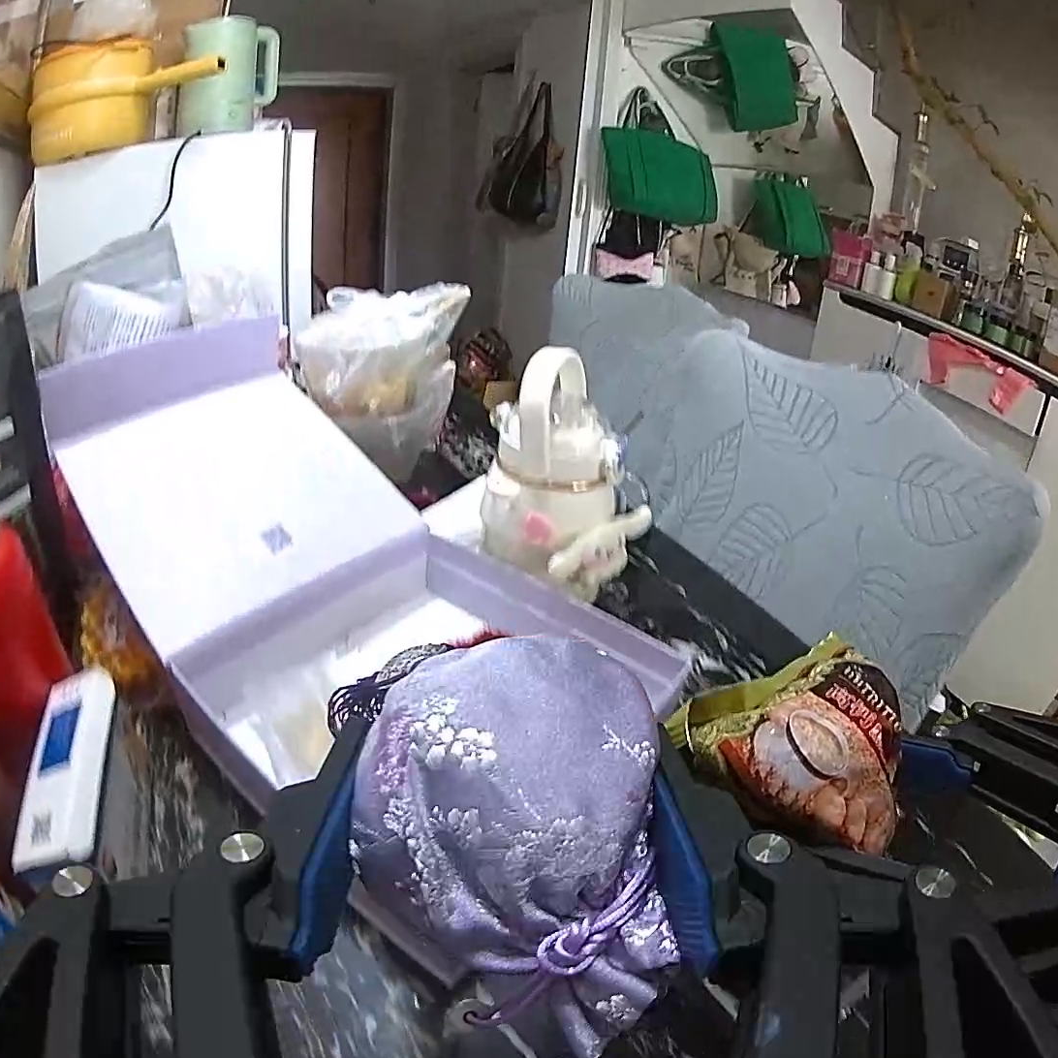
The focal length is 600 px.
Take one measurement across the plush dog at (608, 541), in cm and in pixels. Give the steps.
Physical size ≈ 8.6 cm
Opposite edges: (563, 587), (646, 504)
Apparent size = √((646 − 563)² + (587 − 504)²) = 117 px
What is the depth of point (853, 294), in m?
1.39
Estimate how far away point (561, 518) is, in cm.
38.9
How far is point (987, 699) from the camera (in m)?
1.24
